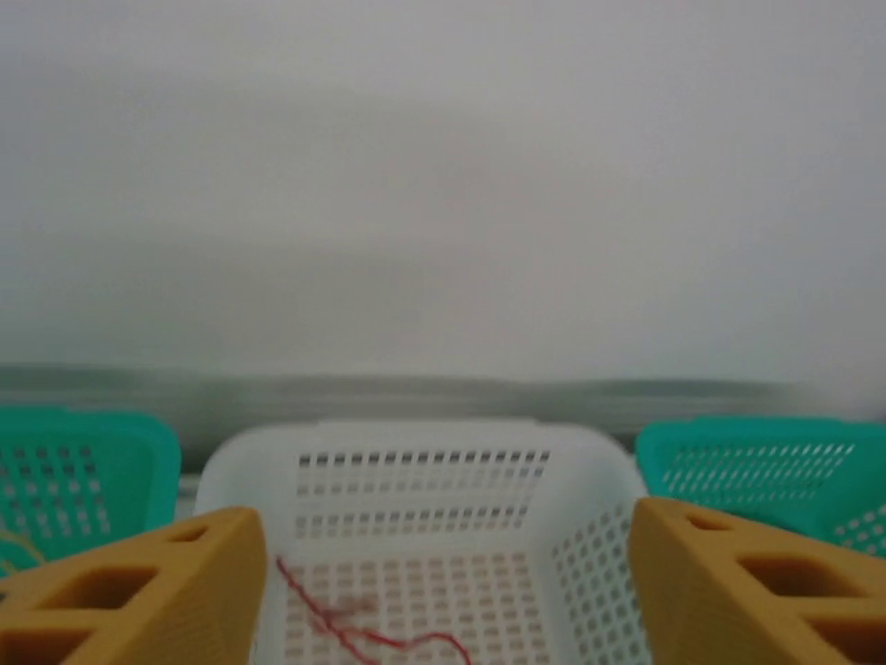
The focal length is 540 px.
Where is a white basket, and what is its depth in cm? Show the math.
Location: (481, 529)
Opposite edges: (423, 423), (423, 632)
Size in the image = 632 − 423 = 209 px
True size ≈ 13.9 cm
Distance = focal length × true size / size in the image = 540 × 13.9 / 209 = 35.9 cm
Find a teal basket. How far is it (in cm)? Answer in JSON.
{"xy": [805, 477], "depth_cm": 44.7}
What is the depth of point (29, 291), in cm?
31.8
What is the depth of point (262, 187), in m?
0.28
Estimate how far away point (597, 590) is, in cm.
34.4
